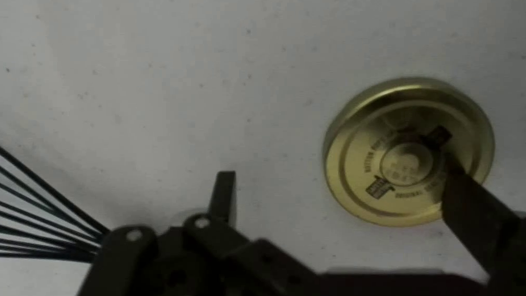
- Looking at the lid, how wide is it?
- 6.5cm.
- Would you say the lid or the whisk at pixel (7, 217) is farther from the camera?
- The whisk.
